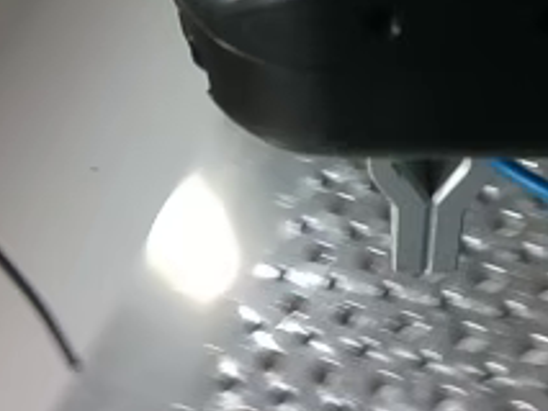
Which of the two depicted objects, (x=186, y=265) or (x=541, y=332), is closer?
(x=541, y=332)

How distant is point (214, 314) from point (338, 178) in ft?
0.21

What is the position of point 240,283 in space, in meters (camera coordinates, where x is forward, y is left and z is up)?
(0.268, 0.011, -0.027)

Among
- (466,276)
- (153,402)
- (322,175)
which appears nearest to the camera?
(466,276)

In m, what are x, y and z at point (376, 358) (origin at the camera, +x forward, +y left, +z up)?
(0.229, -0.030, -0.045)

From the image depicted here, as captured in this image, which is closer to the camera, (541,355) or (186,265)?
(541,355)

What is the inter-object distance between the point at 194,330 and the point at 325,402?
5.8cm

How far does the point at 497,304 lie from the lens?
0.22 metres

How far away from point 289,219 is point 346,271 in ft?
0.11

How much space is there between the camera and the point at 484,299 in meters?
0.22

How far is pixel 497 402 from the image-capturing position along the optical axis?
20.5 centimetres

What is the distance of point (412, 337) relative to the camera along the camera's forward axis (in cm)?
22.8

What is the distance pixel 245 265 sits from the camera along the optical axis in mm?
272

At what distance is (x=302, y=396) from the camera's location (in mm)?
233

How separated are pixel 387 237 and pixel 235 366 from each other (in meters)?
0.06

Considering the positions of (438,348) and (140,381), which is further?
(140,381)

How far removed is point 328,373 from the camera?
0.23 meters

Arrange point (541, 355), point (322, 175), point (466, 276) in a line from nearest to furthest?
point (541, 355)
point (466, 276)
point (322, 175)

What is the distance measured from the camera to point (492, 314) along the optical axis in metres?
0.22

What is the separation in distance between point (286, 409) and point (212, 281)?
60mm

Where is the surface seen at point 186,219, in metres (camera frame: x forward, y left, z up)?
(0.297, 0.032, -0.005)

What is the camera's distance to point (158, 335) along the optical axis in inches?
10.72
